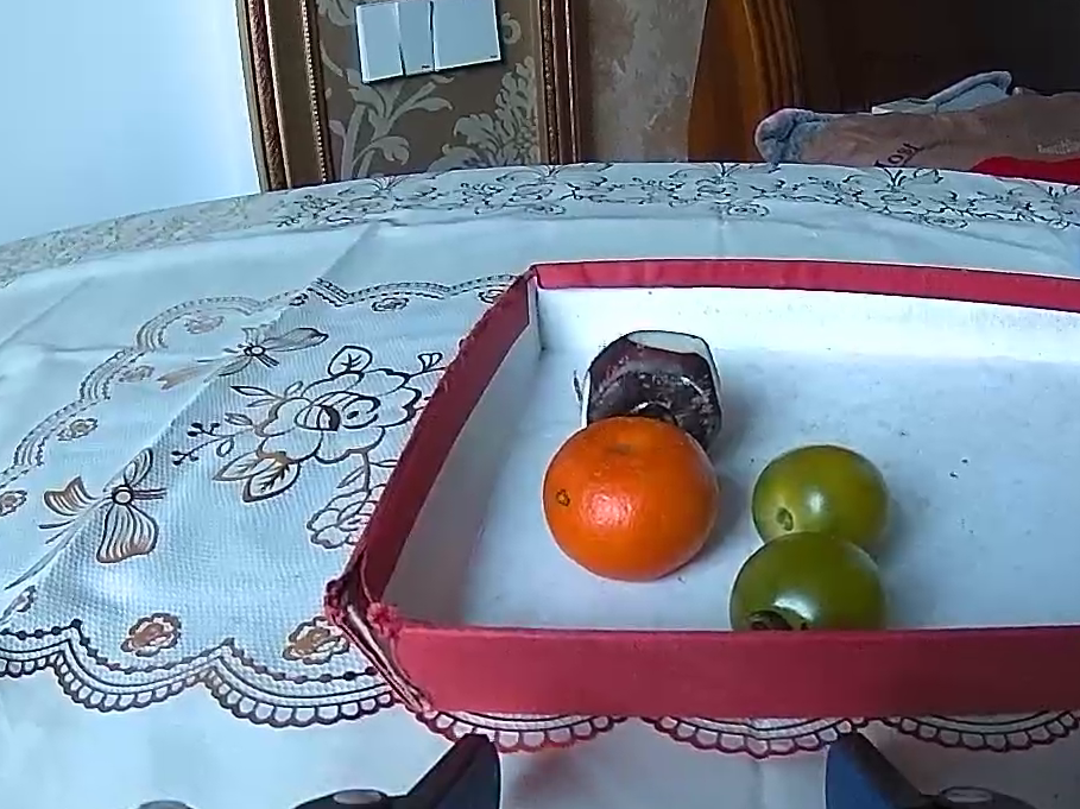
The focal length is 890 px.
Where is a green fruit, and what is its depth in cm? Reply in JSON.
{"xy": [802, 577], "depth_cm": 18.1}
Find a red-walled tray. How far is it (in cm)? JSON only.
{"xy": [1027, 599], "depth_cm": 21.8}
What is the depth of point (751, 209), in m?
0.50
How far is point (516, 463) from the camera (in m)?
0.27
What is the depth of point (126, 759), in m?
0.18
